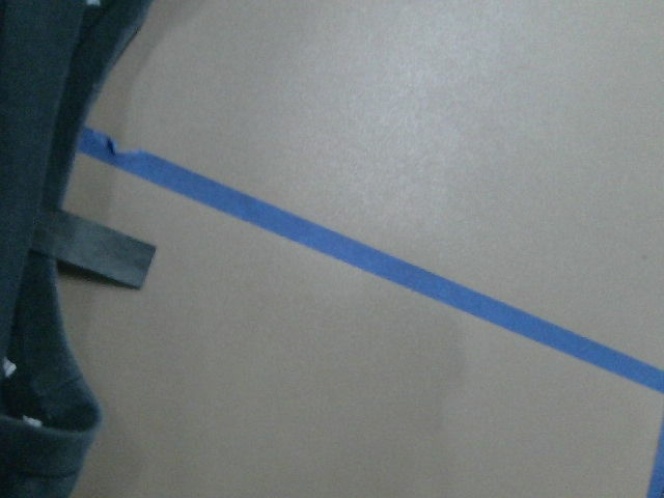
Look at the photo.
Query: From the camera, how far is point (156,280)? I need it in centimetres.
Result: 17.3 cm
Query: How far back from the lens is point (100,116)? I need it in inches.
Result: 6.9 in
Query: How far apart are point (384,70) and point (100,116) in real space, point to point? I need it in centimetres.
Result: 11.6 cm
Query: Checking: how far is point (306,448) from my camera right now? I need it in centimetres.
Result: 17.8 cm
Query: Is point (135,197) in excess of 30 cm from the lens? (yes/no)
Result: No
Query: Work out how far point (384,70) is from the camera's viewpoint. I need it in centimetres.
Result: 20.8 cm
